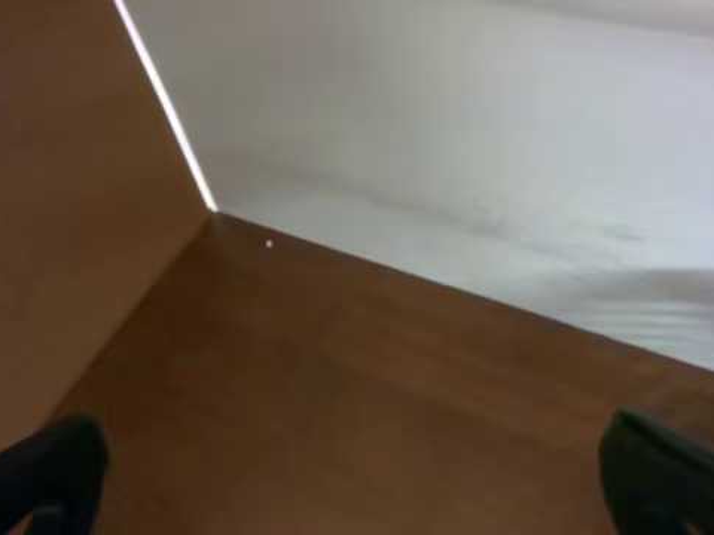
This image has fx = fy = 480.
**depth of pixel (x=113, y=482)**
51.4 centimetres

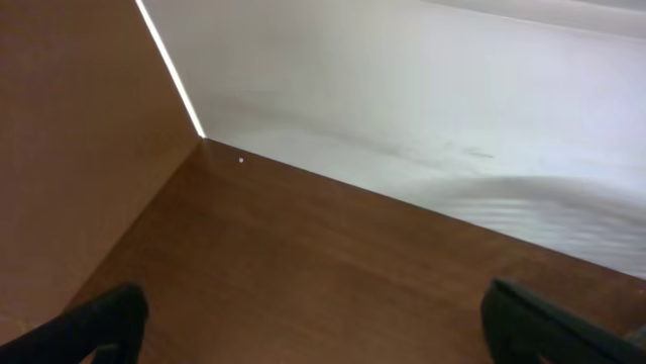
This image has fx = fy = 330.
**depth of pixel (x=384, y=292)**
52.2 centimetres

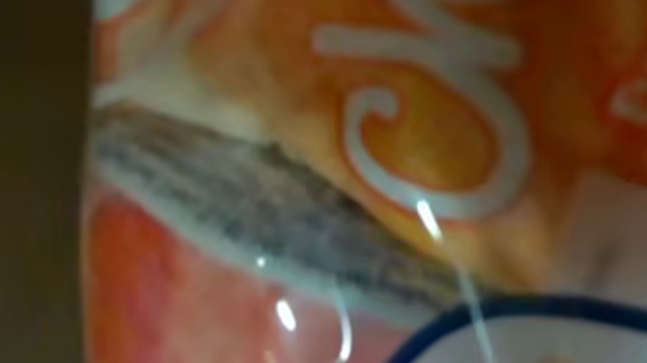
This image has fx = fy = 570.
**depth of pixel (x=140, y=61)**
26.6 centimetres

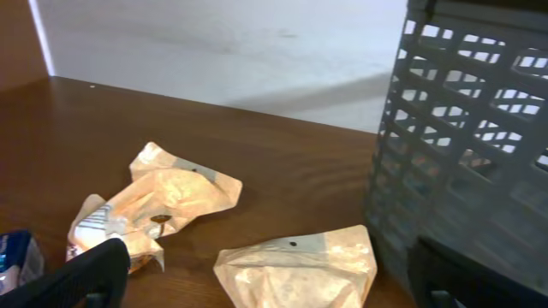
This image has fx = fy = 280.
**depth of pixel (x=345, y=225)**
35.6 centimetres

